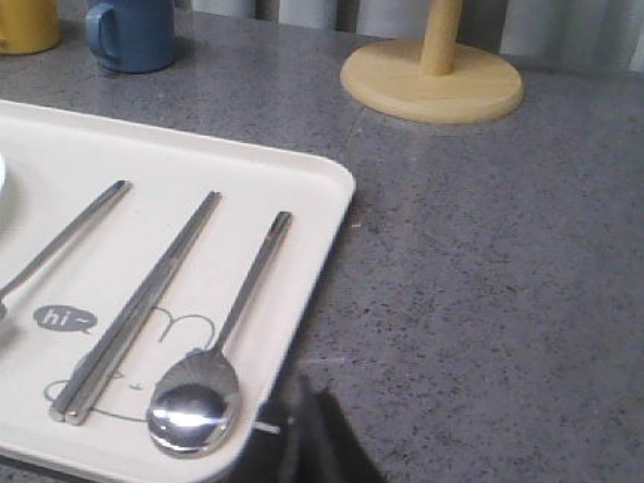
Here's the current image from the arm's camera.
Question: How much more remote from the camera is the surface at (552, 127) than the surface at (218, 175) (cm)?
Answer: That's about 9.2 centimeters.

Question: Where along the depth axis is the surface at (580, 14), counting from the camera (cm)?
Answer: Somewhere near 66.4 centimeters.

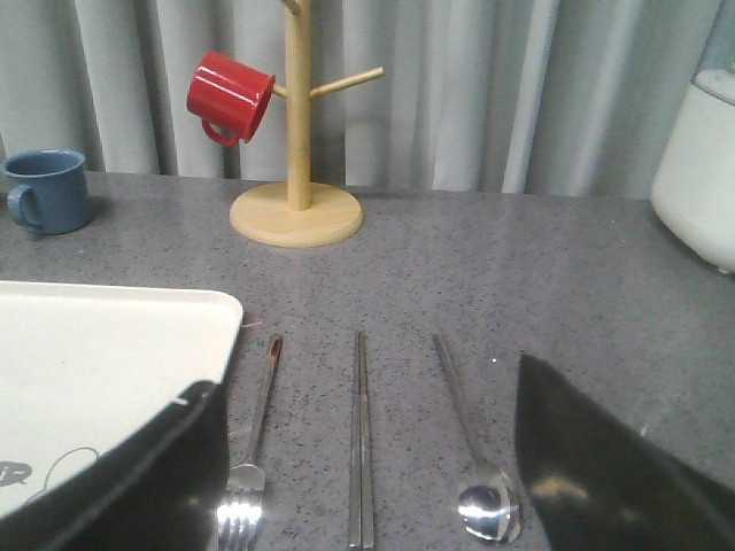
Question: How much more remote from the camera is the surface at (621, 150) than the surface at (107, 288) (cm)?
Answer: That's about 24.9 centimeters.

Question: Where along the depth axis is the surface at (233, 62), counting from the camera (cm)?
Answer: Somewhere near 54.7 centimeters.

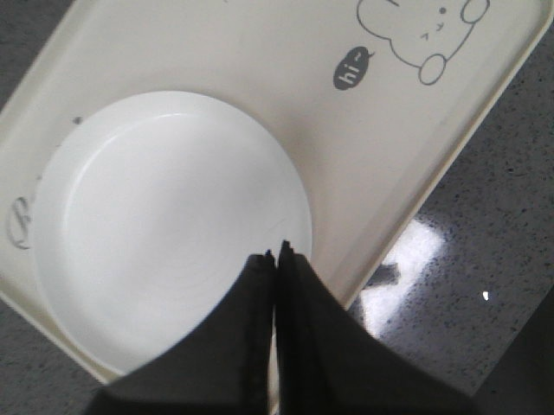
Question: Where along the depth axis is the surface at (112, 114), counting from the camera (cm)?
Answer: Somewhere near 27.6 centimeters.

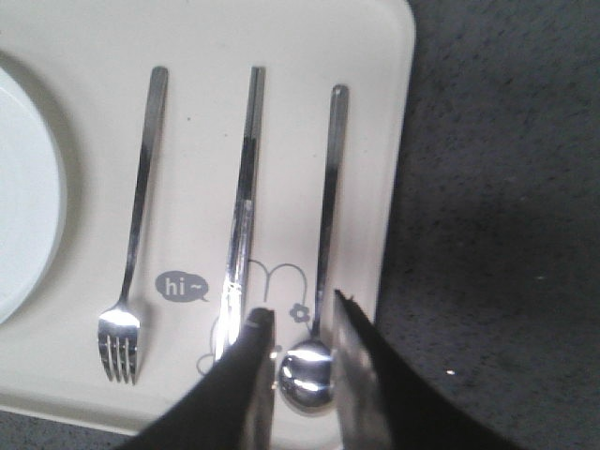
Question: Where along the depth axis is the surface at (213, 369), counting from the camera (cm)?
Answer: Somewhere near 8.3 centimeters.

